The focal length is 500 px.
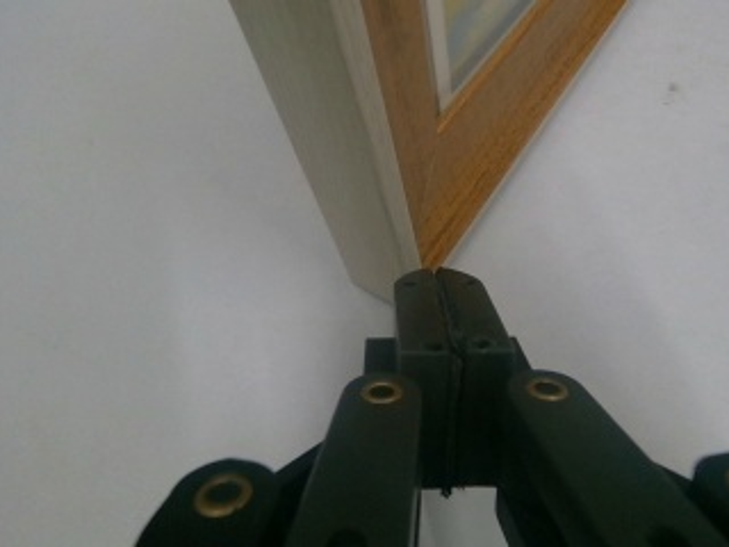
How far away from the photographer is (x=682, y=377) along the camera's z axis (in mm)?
113

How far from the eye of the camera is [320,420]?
10.5cm

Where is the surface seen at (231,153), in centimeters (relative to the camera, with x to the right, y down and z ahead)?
(-3.5, -3.2, 13.3)

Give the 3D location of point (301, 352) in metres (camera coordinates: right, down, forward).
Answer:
(-0.014, 0.018, 0.111)

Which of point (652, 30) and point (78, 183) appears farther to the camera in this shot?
point (652, 30)

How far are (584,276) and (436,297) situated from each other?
2.17 inches

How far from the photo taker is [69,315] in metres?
0.113

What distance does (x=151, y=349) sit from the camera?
0.110m

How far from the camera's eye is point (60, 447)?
0.101 m

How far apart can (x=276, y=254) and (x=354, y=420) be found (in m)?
0.066

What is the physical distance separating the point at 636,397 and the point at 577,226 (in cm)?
4.6

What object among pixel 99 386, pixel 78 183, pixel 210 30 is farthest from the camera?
pixel 210 30

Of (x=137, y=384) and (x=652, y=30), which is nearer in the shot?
(x=137, y=384)

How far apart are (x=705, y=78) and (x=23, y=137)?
0.668 ft

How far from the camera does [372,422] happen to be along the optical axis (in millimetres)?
63

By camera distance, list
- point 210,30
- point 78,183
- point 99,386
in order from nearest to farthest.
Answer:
point 99,386 → point 78,183 → point 210,30

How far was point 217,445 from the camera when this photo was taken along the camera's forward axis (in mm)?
102

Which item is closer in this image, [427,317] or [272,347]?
[427,317]

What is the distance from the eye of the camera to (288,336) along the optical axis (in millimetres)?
113

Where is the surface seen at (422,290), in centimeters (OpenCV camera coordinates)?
(1.1, 0.3, 9.0)

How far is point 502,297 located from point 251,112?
8.5 cm

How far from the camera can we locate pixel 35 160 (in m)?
0.130

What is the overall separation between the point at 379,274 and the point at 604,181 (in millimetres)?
83
